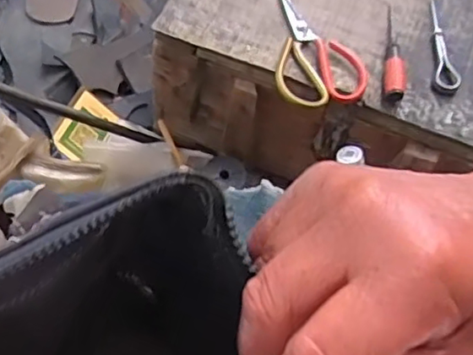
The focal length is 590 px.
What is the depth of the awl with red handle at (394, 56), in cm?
72.6
